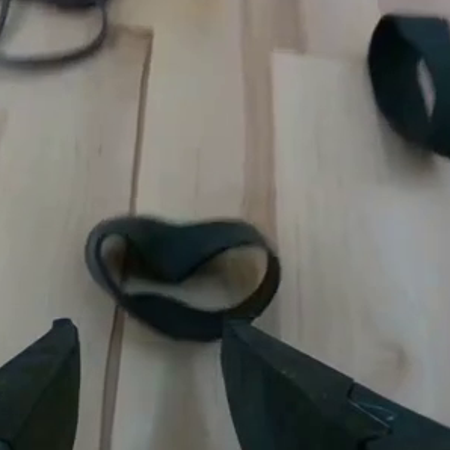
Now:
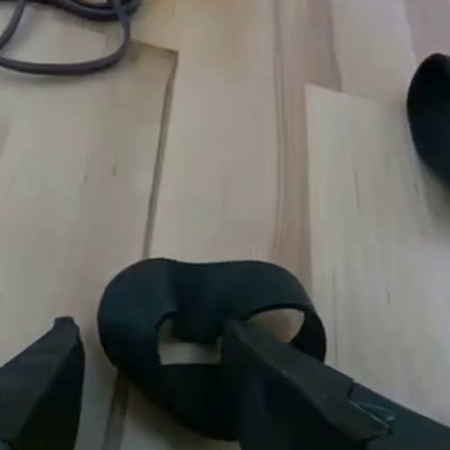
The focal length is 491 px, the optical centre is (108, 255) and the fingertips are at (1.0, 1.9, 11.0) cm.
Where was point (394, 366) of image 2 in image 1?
[350, 303]
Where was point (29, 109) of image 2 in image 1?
[22, 99]
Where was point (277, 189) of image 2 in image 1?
[245, 150]
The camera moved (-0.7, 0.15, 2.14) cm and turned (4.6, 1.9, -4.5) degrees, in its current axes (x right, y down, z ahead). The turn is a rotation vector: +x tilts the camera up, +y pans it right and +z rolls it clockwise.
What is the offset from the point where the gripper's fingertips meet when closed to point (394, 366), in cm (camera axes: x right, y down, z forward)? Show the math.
Match in image 1: (350, 303)
Lens distortion: small
Corrected for the turn = (350, 303) rotated by (-4.6, -1.9, 4.5) degrees = (327, 360)
Shift in x = 327 - 394 = -67 px
Pixels from centre = 327 - 108 = 219 px
Depth = (focal length × move right - pixels from centre × move ahead) / shift = (491 × (-0.7) - 219 × 2.14) / (-67) = (-343.7 - 468.66) / (-67) = -812.36 / (-67) = 12.1 cm
Right of the camera = (x - centre x) × depth / focal length = (394 - 108) × 12.1 / 491 = 7.0 cm
Down from the camera = (y - centre y) × depth / focal length = (366 - 255) × 12.1 / 491 = 2.7 cm
From the fingertips = (right, down, depth) - fingertips = (7.0, 2.7, 12.1) - (1.0, 1.9, 11.0) = (6.0, 0.8, 1.1) cm
Between the fingers? no
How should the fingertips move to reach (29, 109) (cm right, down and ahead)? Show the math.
Match in image 1: (22, 99)
Lens distortion: small
Corrected for the turn = (22, 99) rotated by (-4.6, -1.9, 4.5) degrees = (18, 134)
Shift in y = 134 - 109 = 25 px
Pixels from centre = 134 - 255 = -121 px
Depth = (focal length × move down - pixels from centre × move ahead) / shift = (491 × 0.15 - (-121) × 2.14) / 25 = (73.65 - (-258.94)) / 25 = 332.59 / 25 = 13.3 cm
Right of the camera = (x - centre x) × depth / focal length = (29 - 108) × 13.3 / 491 = -2.1 cm
Down from the camera = (y - centre y) × depth / focal length = (109 - 255) × 13.3 / 491 = -4.0 cm
From the fingertips = (right, down, depth) - fingertips = (-2.1, -4.0, 13.3) - (1.0, 1.9, 11.0) = (-3.1, -5.9, 2.3) cm
Between the fingers? no
